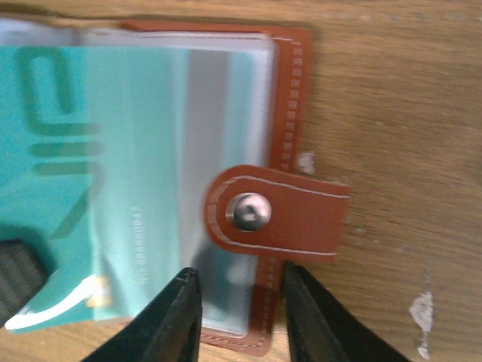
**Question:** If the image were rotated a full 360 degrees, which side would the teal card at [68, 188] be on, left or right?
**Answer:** Left.

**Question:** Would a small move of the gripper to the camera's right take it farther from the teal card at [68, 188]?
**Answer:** Yes.

